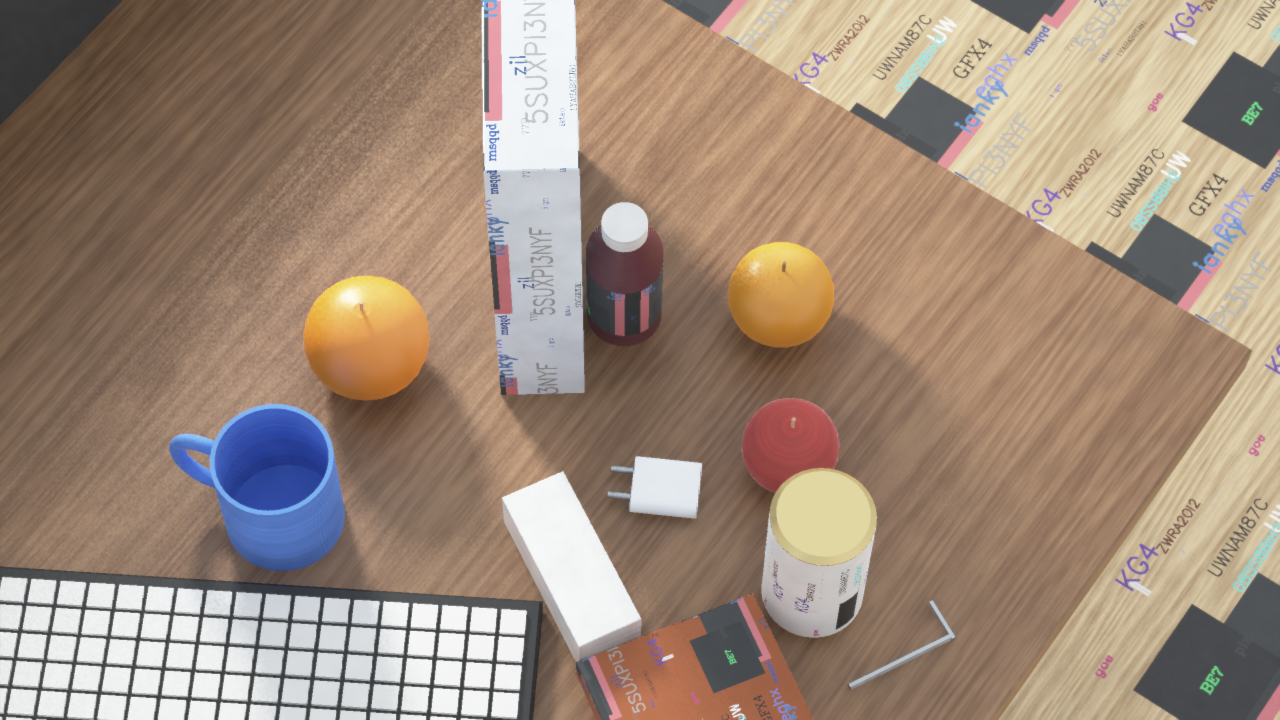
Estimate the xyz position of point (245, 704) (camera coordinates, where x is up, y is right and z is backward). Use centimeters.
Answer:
(-21.7, -24.9, -182.8)

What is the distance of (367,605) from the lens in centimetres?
186.0

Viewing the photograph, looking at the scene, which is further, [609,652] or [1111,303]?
[1111,303]

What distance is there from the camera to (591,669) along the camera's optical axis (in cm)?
183.4

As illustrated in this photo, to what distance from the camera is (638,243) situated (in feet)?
6.154

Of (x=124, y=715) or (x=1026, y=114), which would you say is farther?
(x=1026, y=114)

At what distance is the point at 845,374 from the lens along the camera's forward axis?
6.434ft

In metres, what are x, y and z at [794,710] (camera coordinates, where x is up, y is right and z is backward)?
(-0.220, 0.097, -1.821)

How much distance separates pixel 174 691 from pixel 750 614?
1.209 feet

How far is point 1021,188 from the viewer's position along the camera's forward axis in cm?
305.5

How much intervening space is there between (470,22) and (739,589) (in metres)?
0.484

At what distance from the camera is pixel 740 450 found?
1.933 meters

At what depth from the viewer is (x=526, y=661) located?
1846mm

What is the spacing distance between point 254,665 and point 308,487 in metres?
0.133

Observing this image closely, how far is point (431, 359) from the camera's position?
6.445ft

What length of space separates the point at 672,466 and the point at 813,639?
149 millimetres

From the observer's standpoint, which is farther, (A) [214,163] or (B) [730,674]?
(A) [214,163]
